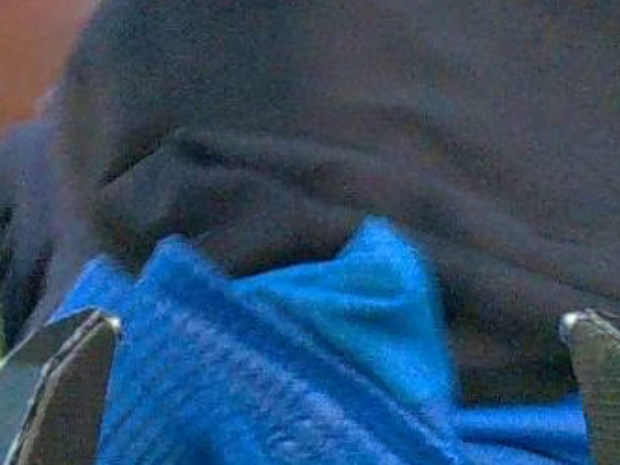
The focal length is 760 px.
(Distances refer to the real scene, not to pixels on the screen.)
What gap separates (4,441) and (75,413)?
0.016m

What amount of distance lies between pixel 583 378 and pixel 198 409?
0.217ft

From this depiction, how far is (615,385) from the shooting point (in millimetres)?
101

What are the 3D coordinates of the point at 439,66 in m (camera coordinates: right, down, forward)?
(0.036, -0.047, 0.217)

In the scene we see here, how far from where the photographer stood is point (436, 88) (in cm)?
21.4

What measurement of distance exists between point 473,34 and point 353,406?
130mm

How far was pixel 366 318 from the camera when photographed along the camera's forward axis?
15.2 cm

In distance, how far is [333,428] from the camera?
0.137 m

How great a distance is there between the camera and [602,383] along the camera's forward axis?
0.105 meters

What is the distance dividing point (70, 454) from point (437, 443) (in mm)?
71

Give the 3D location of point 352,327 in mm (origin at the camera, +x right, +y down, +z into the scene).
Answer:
(8, 19, 151)

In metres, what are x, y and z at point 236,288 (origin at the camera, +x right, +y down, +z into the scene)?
(-0.015, 0.011, 0.156)

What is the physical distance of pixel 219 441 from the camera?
0.134 m

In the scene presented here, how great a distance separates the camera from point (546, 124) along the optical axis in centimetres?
21.2

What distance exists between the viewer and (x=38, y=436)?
0.078 metres

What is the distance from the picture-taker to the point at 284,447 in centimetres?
13.6
